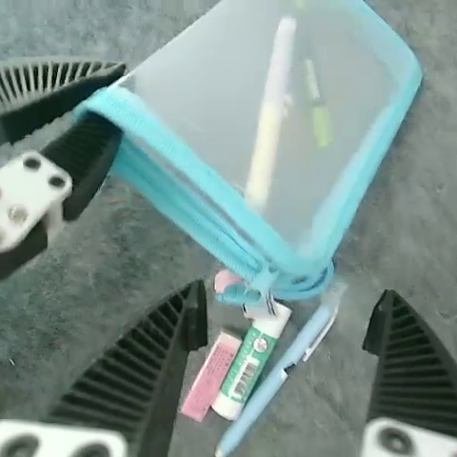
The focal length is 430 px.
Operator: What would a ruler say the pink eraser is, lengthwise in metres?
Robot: about 0.06 m
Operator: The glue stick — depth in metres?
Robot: about 0.28 m
